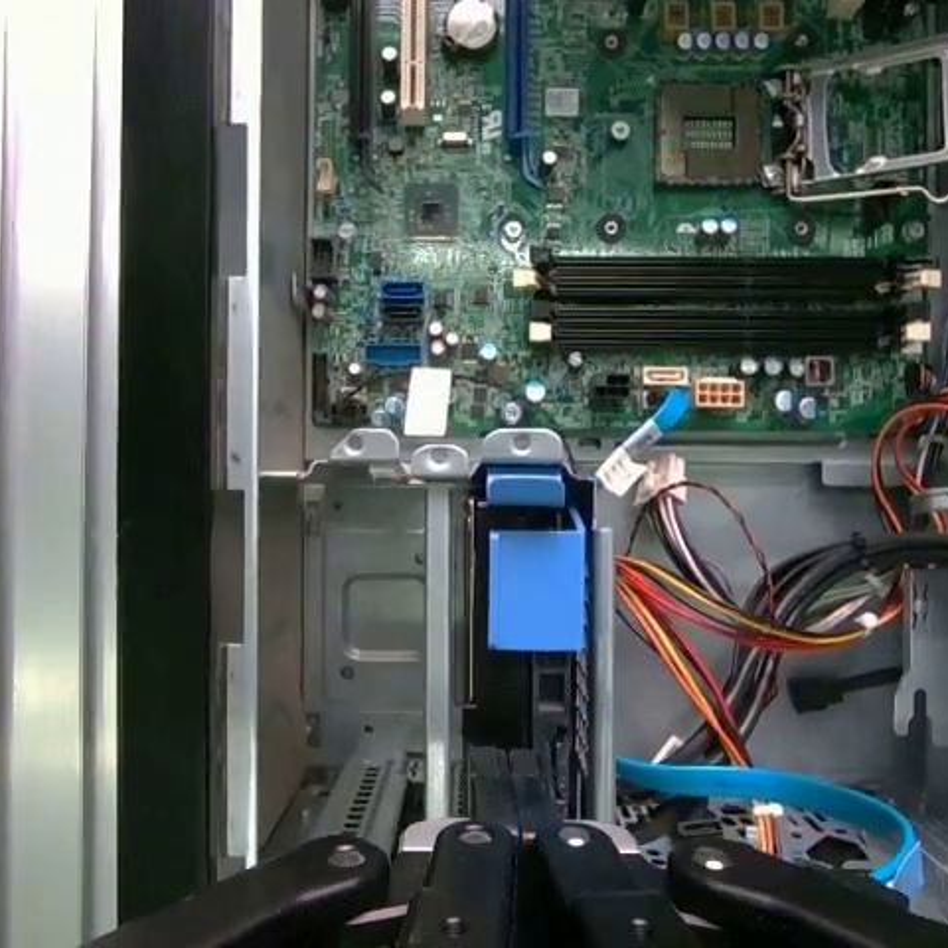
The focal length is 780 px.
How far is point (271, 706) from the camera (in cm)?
25.9
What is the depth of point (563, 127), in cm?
31.0
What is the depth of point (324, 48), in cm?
31.4
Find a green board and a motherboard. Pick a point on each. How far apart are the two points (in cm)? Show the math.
Green board: at (587, 89), depth ≈ 31.0 cm
Motherboard: at (557, 216), depth ≈ 31.0 cm
Difference across the image ≈ 5.2 cm
Depth difference = 31.0 - 31.0 = 0.0 cm
Total distance = √(difference across the image² + depth difference²) = √(5.2² + 0.0²) = 5.2 cm
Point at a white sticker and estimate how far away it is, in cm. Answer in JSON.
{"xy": [429, 384], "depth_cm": 25.5}
